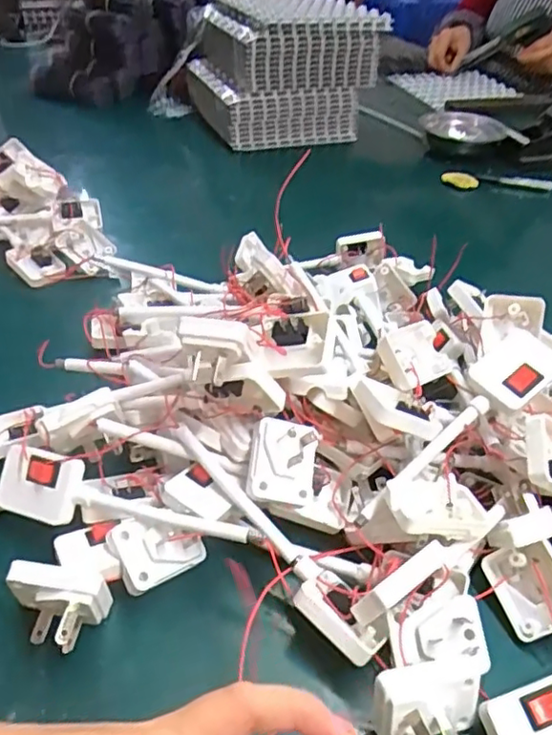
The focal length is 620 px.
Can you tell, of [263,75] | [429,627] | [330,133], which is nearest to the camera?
[429,627]

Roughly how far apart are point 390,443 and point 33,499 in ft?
0.710

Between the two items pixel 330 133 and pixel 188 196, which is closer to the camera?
pixel 330 133

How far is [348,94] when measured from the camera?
949 mm

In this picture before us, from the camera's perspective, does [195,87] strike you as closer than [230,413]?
No

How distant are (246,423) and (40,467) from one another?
0.121 meters

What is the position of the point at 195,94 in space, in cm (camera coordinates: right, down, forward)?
(-13.6, -46.1, 106.1)

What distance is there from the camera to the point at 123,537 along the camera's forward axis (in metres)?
0.332

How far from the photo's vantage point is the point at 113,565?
0.333 m

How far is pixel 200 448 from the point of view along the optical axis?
14.60 inches

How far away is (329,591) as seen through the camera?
1.083ft

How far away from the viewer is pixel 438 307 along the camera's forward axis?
52.4 centimetres

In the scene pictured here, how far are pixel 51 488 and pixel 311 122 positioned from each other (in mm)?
777

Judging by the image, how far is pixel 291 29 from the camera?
865mm

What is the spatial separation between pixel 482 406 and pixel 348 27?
71.2 cm

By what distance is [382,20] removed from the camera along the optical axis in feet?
2.953

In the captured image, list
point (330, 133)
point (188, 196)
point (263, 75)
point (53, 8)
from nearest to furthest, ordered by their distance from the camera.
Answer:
point (263, 75)
point (330, 133)
point (188, 196)
point (53, 8)

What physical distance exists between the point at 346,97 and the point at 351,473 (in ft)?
2.452

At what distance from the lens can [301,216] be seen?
1.204 m

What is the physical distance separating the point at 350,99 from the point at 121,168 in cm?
44.3

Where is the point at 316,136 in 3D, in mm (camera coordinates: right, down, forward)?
(63, -360, 978)

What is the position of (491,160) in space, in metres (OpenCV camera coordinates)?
(0.323, -0.310, 0.943)

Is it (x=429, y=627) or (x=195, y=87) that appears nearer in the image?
(x=429, y=627)
